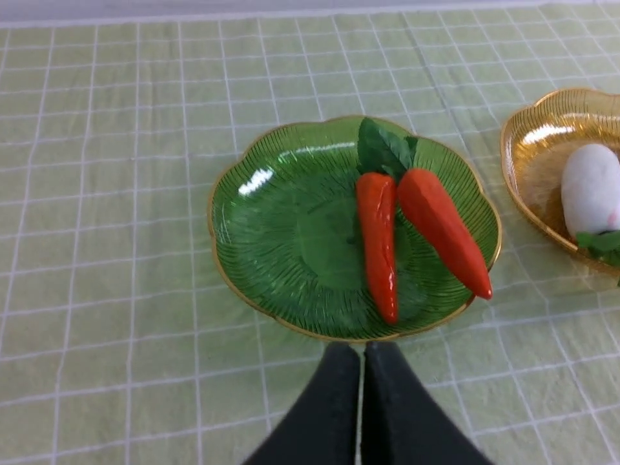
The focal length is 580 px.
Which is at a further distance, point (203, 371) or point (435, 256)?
point (435, 256)

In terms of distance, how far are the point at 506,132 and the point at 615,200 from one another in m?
0.127

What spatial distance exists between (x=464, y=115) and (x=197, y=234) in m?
0.323

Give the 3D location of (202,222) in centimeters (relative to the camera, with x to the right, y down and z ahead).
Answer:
(-9.8, -0.9, 54.1)

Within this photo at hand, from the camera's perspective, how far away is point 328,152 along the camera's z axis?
0.560m

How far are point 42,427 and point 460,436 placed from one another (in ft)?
1.355

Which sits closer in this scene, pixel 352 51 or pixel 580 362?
pixel 580 362

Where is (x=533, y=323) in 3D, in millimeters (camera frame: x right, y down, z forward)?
(186, 75, 472)

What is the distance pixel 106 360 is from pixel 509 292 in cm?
33.0

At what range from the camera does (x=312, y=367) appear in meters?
0.451

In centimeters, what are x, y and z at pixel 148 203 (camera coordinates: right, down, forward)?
(-14.9, -2.7, 55.4)

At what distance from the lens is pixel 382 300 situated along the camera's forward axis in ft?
1.528

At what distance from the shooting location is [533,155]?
0.591 m

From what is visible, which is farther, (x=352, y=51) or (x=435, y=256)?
(x=352, y=51)

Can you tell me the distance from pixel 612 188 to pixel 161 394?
0.408 m

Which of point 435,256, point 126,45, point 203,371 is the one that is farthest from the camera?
point 126,45

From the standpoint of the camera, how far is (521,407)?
42.9 cm

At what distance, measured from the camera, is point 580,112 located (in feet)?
2.016

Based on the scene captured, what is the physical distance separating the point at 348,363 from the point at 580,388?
405 mm

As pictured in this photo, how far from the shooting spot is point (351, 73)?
689mm

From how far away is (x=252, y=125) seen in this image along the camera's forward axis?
24.65 inches

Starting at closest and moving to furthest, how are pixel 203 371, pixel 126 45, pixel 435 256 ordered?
pixel 203 371 → pixel 435 256 → pixel 126 45

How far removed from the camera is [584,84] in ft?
2.259
